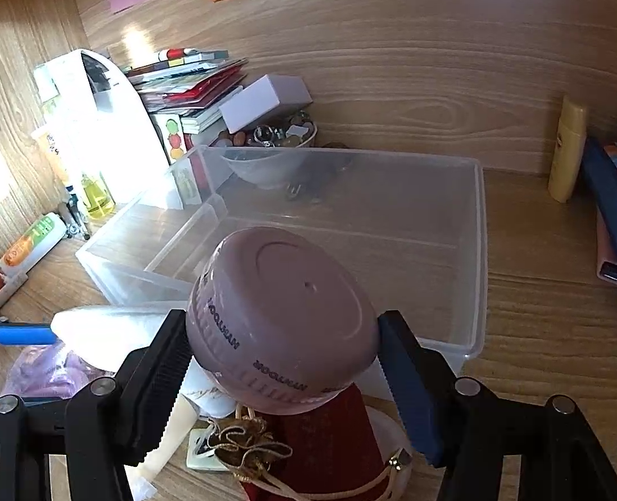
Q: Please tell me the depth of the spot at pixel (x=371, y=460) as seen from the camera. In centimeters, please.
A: The spot at pixel (x=371, y=460) sits about 13 cm away.
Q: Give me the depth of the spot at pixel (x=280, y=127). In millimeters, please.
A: About 352 mm.
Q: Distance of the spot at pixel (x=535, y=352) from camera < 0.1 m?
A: No
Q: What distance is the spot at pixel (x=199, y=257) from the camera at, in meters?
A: Somewhere near 0.32 m.
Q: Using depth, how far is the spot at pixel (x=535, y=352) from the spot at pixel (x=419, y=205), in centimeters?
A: Approximately 15 cm.
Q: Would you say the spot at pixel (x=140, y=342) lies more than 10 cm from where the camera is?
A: Yes
